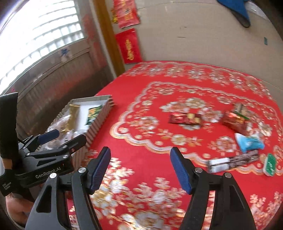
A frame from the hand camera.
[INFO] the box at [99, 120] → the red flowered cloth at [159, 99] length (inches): 7.4
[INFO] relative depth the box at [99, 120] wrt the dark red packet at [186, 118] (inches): 1.8
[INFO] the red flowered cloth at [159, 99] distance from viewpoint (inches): 12.8
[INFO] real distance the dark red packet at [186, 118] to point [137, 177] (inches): 6.6
